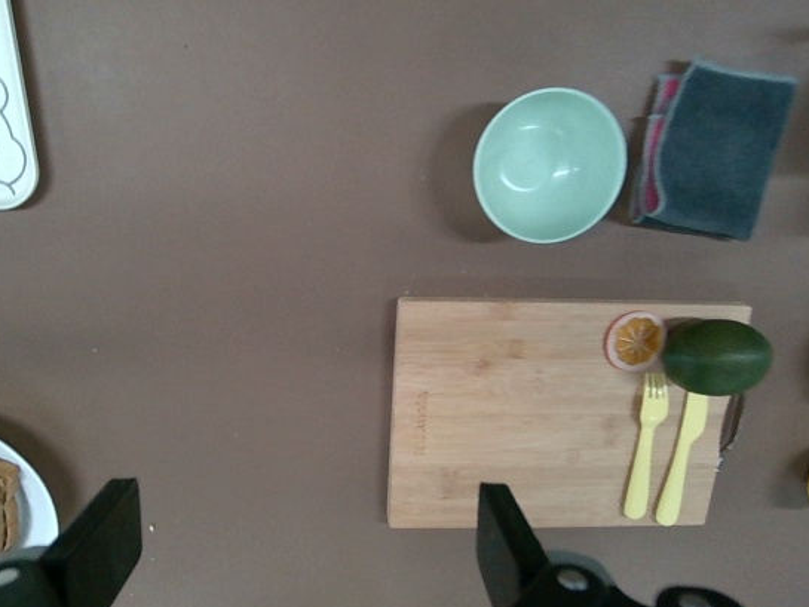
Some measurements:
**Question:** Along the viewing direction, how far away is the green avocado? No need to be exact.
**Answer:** 474 mm

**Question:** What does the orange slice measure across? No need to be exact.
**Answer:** 55 mm

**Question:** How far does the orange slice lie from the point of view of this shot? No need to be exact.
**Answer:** 525 mm

